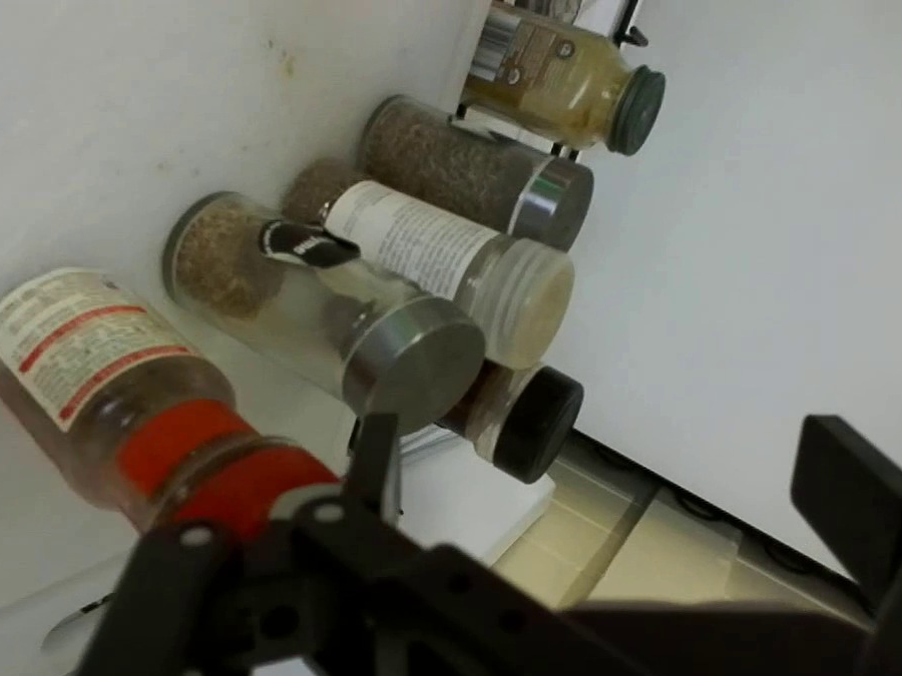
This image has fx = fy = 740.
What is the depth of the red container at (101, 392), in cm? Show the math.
True size ≈ 4.3 cm
Edges: (76, 494), (202, 355)
Apparent size = √((202 − 76)² + (494 − 355)²) = 188 px
Distance from the camera = focal length × true size / apparent size = 740 × 4.3 / 188 = 16.9 cm
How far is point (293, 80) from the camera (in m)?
0.25
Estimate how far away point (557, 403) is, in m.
0.30
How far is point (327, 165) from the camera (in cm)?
27.6
